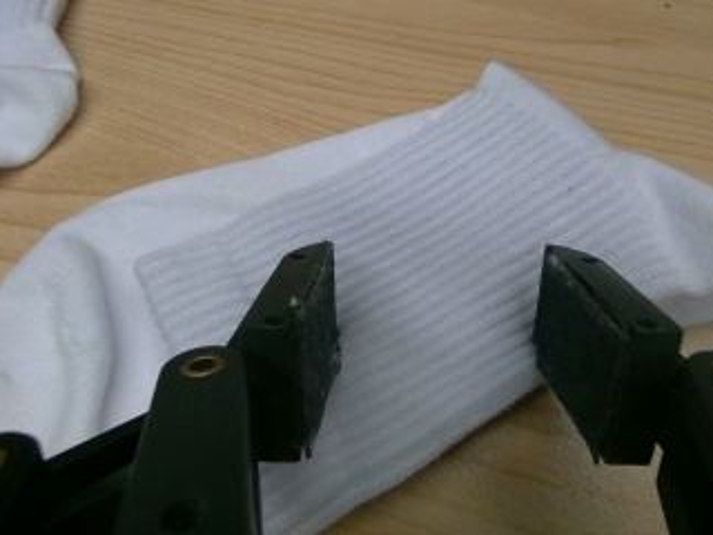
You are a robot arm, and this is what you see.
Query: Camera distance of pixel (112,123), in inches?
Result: 6.1 in.
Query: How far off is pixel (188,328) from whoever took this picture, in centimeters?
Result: 10.0 cm.
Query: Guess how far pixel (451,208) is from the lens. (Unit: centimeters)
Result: 11.5 cm.
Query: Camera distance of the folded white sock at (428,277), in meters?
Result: 0.095 m.
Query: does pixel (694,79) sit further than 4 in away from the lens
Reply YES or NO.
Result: YES.
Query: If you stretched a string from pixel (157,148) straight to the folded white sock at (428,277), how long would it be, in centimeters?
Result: 9.7 cm.
